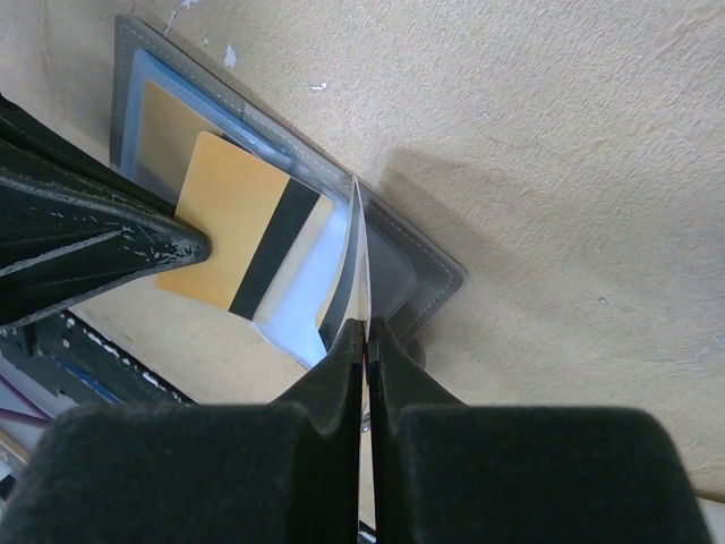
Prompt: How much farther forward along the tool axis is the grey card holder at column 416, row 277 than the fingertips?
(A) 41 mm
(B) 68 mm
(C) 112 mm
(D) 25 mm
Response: D

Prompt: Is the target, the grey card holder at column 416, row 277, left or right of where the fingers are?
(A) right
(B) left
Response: A

